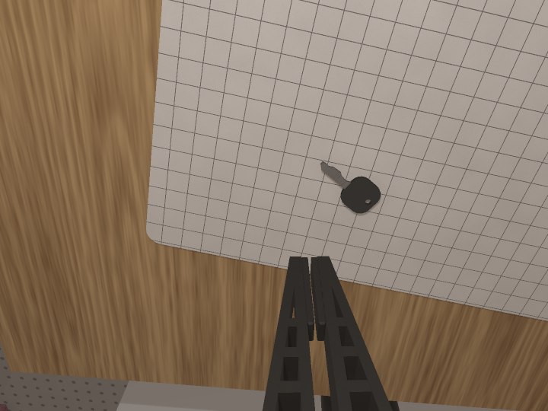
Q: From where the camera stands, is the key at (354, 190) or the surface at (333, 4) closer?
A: surface at (333, 4)
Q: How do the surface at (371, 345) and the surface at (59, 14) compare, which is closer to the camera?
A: surface at (59, 14)
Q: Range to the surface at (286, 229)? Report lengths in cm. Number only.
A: 28.8
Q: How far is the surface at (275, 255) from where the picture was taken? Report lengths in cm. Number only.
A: 29.9
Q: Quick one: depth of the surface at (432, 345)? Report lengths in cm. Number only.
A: 33.4
